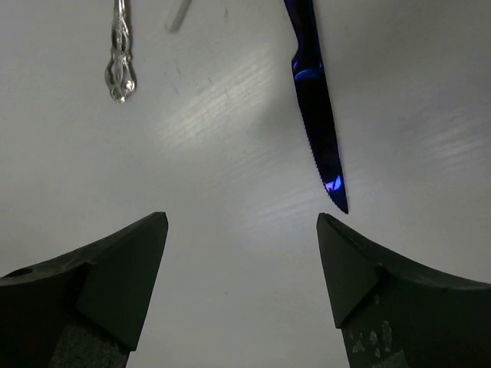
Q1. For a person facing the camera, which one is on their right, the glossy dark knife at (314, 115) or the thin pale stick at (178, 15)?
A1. the thin pale stick

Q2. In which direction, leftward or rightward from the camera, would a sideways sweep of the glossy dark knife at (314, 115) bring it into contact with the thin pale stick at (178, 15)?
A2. leftward

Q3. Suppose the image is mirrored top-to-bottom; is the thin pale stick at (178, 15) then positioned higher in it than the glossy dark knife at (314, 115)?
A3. no

